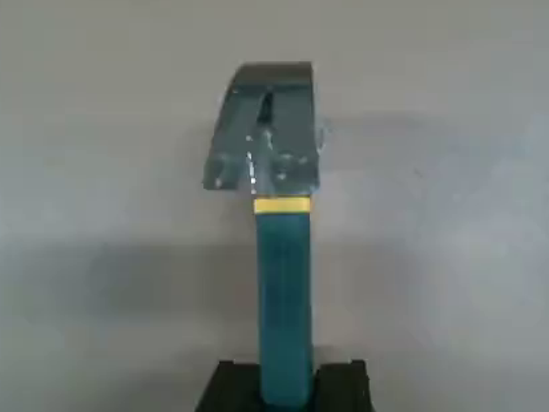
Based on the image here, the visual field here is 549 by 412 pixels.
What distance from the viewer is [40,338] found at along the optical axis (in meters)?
0.212

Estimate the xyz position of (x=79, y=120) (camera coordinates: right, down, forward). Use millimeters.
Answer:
(-78, -34, 217)

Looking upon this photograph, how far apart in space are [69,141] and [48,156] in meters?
0.010

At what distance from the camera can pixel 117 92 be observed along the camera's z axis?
216 mm

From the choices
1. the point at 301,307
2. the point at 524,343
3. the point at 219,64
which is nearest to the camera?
the point at 301,307

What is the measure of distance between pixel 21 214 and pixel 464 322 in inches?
7.17

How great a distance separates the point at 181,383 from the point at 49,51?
0.145 m

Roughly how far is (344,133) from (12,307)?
5.91 inches

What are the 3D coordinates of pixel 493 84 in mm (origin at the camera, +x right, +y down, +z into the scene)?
(88, -49, 200)

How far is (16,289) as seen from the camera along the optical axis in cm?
21.5

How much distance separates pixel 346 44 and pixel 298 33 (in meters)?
0.020

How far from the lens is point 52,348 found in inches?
8.31

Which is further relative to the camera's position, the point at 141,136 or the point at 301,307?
the point at 141,136

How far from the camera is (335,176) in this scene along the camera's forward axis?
204mm

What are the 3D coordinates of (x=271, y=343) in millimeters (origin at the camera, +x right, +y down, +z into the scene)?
(0, 33, 123)

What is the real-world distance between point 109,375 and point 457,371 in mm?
137

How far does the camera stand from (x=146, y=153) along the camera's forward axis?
0.213 meters

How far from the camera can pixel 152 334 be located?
0.679 feet

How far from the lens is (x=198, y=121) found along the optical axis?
0.695 feet

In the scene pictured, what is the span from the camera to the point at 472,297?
194mm

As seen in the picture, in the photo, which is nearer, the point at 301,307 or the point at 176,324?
the point at 301,307

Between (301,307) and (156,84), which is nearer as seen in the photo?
(301,307)

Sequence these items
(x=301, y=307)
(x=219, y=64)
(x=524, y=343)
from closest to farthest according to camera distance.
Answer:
1. (x=301, y=307)
2. (x=524, y=343)
3. (x=219, y=64)
